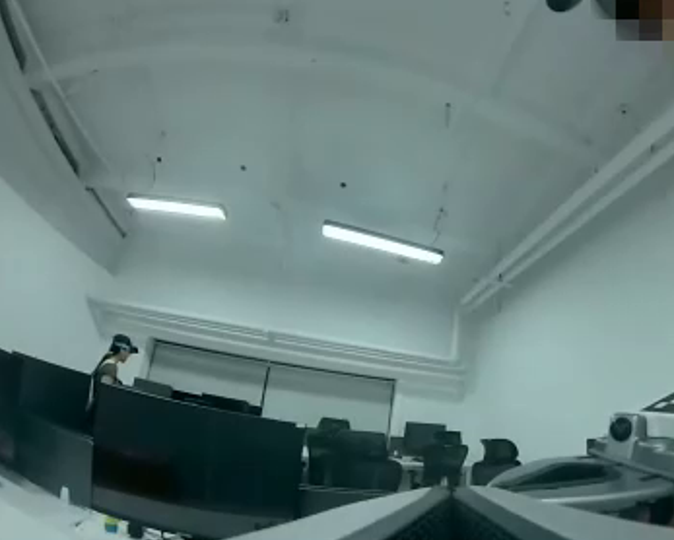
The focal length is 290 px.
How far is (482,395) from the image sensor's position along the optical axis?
3102 mm

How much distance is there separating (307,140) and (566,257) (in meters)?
2.624

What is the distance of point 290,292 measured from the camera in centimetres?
424.9

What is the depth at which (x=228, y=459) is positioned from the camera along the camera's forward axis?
716 mm

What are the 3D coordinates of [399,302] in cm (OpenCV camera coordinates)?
(87.4, 44.7, 420.8)

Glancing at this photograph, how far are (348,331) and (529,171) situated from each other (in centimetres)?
294.0

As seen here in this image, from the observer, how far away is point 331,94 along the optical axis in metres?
2.349

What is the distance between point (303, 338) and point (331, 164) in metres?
1.918

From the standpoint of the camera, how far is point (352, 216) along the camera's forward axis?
355.2 cm

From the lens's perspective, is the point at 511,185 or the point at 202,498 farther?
the point at 511,185

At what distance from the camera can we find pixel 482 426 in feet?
9.446

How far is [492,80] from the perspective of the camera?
179.4 cm

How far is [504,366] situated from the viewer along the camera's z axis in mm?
2808

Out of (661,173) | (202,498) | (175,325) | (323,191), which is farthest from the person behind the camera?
(175,325)

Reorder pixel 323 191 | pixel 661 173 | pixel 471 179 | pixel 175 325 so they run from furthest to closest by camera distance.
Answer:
pixel 175 325 > pixel 323 191 > pixel 471 179 > pixel 661 173

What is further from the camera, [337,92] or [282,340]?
[282,340]

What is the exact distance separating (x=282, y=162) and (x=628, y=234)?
315.3cm

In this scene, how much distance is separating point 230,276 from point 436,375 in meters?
3.187

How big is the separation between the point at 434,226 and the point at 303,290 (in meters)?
1.976

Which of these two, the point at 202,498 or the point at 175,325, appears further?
the point at 175,325

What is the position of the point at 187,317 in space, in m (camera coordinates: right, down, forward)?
(-1.824, 0.496, 3.649)

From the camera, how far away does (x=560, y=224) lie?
6.393ft

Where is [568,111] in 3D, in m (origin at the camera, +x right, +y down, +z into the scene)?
(1.530, -1.295, 1.677)
